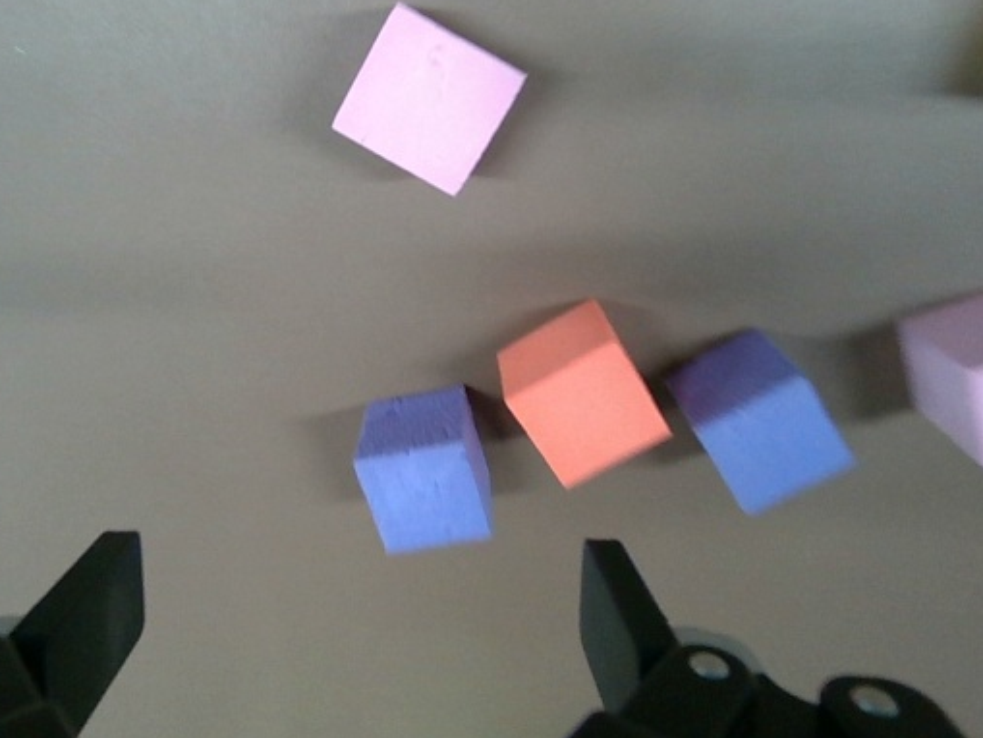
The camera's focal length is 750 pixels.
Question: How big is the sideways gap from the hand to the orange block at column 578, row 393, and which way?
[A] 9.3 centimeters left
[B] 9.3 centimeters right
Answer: B

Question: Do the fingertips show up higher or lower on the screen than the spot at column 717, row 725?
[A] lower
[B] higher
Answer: B

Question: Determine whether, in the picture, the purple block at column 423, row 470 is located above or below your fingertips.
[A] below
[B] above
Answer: B

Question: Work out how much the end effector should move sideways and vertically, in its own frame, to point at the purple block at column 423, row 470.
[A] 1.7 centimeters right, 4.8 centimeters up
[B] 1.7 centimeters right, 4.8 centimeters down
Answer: B

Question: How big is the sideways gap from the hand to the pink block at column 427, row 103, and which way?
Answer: 1.8 centimeters right

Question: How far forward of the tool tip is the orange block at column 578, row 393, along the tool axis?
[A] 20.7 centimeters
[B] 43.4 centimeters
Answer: A

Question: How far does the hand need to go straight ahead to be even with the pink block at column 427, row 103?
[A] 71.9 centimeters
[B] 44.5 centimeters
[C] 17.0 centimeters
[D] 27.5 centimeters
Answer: C

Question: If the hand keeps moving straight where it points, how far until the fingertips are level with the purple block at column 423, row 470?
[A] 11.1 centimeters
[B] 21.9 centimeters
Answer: B

